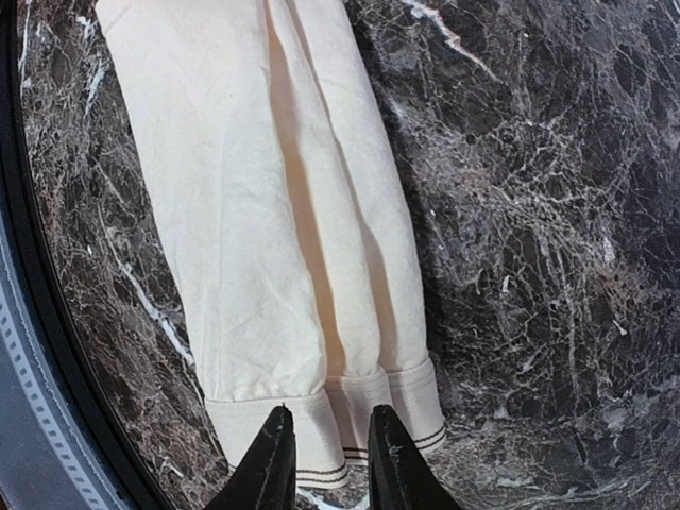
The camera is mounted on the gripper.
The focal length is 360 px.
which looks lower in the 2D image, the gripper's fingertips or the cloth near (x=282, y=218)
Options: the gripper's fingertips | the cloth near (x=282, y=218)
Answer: the gripper's fingertips
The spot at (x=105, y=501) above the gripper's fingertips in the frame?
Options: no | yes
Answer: no
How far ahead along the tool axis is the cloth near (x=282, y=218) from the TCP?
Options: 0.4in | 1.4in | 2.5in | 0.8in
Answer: 1.4in
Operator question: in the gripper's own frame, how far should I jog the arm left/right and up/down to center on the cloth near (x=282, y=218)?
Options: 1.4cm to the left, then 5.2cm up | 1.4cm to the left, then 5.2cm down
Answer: 1.4cm to the left, then 5.2cm up
